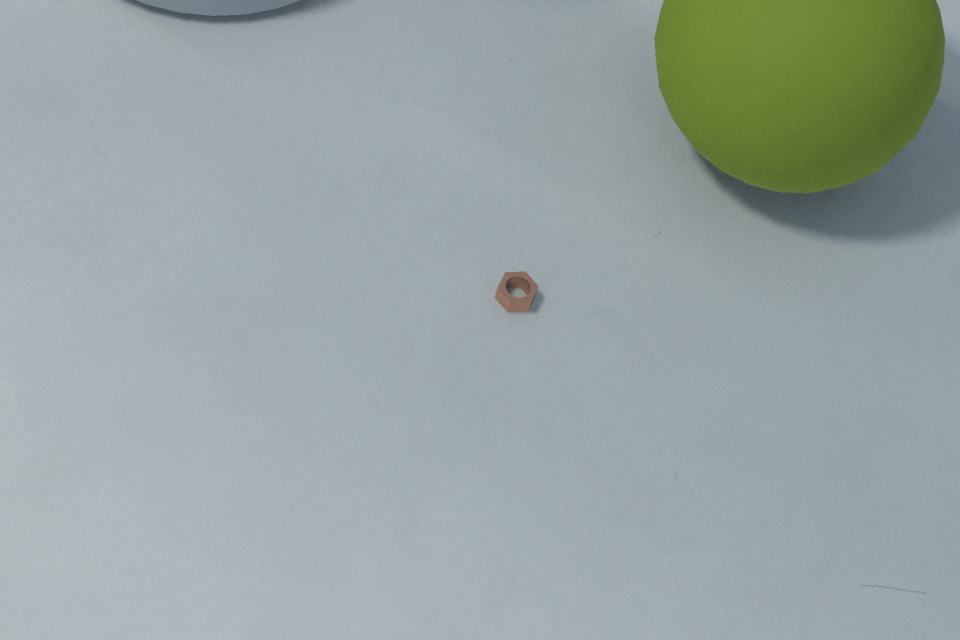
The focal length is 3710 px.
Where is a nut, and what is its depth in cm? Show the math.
Pixel: (519, 283)
Opposite edges: (507, 311), (526, 272)
Apparent span = sqrt((526 - 507)**2 + (311 - 272)**2) = 43 px
True span ~ 1.2 cm
Distance from the camera = focal length * true span / apparent span = 3710 * 1.2 / 43 = 103.5 cm
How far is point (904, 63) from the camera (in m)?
0.967
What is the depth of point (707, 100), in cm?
97.1
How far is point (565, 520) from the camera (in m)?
0.943
